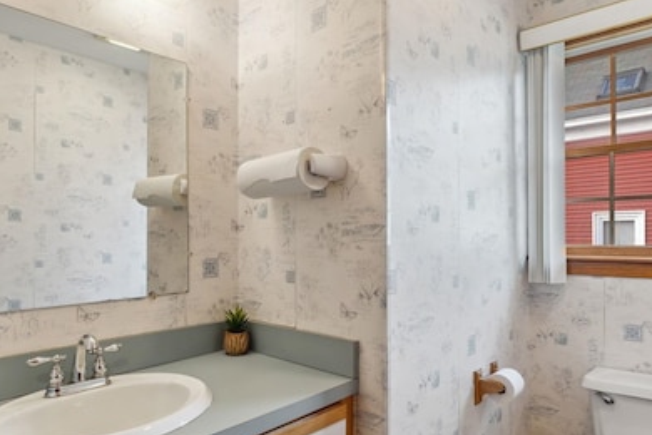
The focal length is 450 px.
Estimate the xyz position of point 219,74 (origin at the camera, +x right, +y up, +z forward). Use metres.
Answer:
(-0.39, 0.52, 1.67)

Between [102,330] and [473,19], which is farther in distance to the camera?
[473,19]

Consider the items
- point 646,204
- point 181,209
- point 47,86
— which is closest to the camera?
point 47,86

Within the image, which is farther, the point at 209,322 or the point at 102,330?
the point at 209,322

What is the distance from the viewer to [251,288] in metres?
1.64

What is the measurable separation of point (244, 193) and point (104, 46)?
614mm

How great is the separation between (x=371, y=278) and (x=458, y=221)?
1.63 ft

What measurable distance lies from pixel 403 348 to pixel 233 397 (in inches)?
20.0

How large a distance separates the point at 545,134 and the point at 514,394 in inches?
44.1

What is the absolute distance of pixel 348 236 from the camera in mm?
1354

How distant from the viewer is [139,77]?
1.45 metres

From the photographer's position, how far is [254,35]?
167 centimetres

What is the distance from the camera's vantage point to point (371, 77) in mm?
1317

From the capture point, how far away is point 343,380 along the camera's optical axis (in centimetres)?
129

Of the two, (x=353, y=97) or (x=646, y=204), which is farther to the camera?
(x=646, y=204)

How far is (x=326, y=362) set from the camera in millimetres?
1371

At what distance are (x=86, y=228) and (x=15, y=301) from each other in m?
0.27

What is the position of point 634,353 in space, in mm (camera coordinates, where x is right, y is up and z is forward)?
(1273, -568, 1843)

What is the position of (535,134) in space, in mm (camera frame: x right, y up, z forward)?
(941, 366, 2042)

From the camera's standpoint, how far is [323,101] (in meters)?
1.43

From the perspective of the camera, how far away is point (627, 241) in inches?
78.1

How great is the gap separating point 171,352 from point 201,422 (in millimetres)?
527

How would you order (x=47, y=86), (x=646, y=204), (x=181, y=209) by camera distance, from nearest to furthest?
1. (x=47, y=86)
2. (x=181, y=209)
3. (x=646, y=204)
